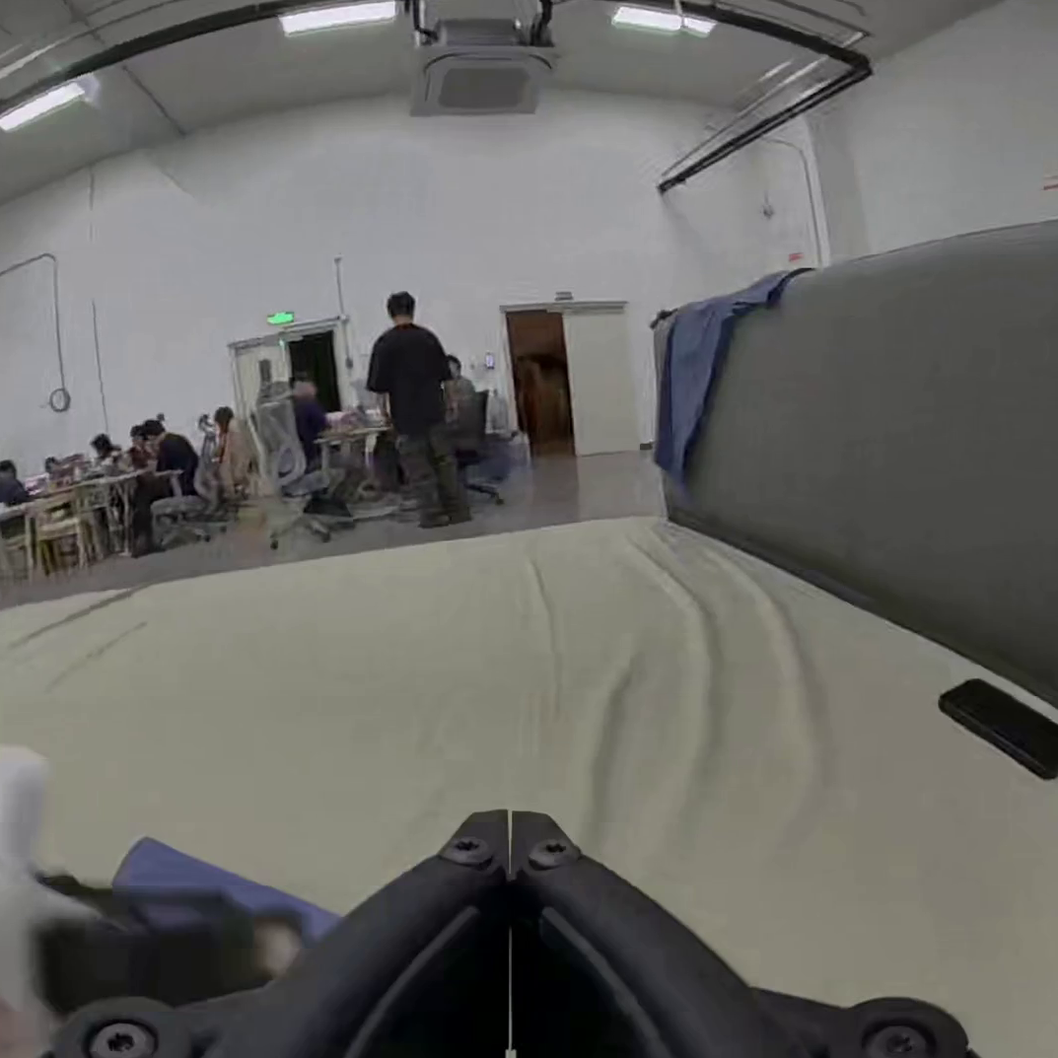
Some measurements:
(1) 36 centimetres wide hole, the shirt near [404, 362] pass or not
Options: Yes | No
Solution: No
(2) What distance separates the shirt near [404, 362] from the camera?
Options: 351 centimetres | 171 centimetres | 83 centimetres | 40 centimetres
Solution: 351 centimetres
